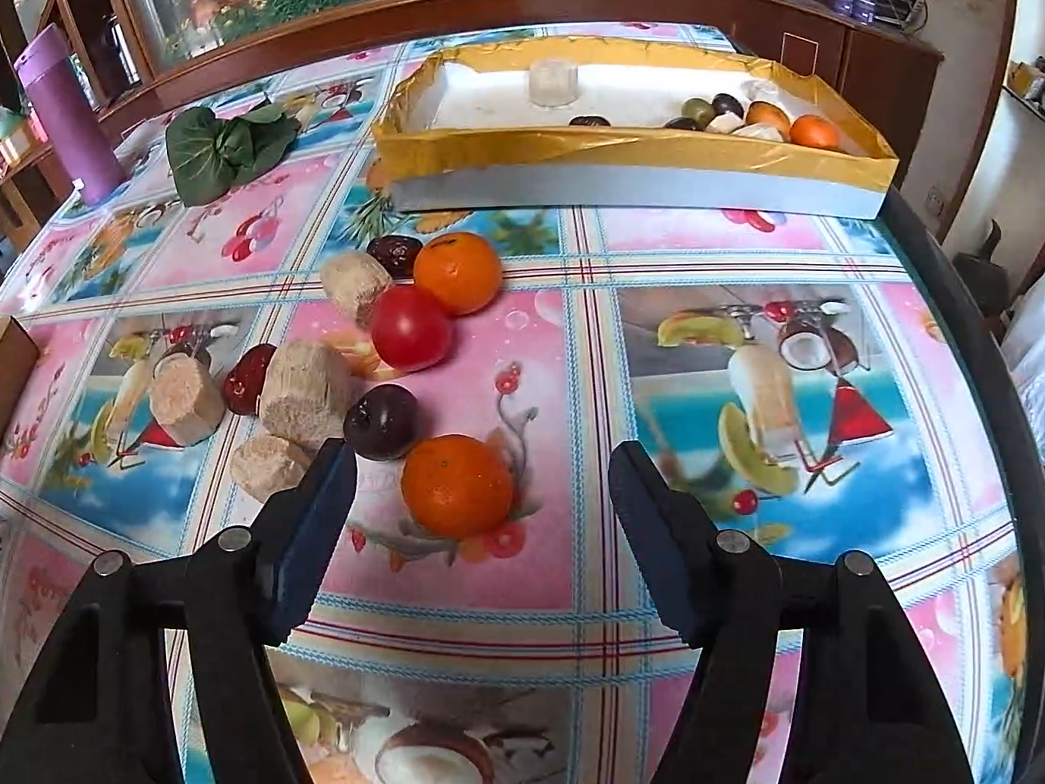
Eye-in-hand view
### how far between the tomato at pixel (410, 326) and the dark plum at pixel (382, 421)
My estimate is 3.7cm.

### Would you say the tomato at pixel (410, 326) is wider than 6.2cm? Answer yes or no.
No.

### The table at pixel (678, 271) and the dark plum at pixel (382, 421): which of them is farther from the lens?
I think the table.

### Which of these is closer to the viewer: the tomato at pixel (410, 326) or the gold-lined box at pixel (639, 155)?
Looks like the tomato.

